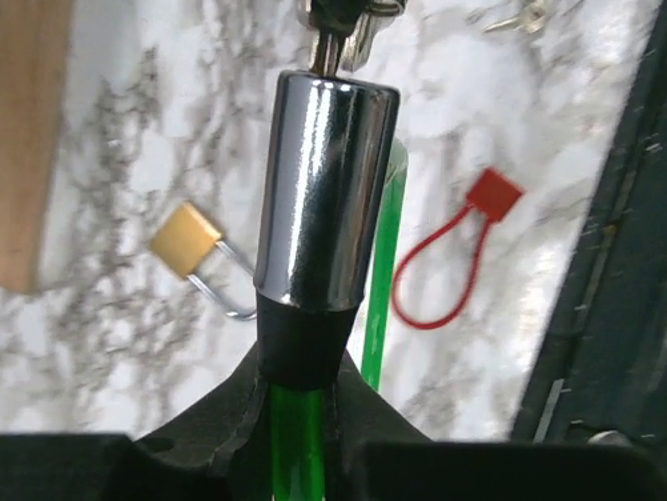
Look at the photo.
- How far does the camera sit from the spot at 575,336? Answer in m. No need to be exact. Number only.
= 0.42
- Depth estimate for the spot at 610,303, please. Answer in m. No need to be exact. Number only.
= 0.41
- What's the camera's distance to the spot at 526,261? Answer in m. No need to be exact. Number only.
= 0.42
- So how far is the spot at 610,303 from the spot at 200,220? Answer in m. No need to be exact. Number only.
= 0.34
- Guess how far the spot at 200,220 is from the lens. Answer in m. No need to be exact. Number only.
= 0.45
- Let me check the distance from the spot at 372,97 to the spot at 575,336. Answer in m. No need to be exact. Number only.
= 0.40
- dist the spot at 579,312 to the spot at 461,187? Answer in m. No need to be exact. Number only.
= 0.14
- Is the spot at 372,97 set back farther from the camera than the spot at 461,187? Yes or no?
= no
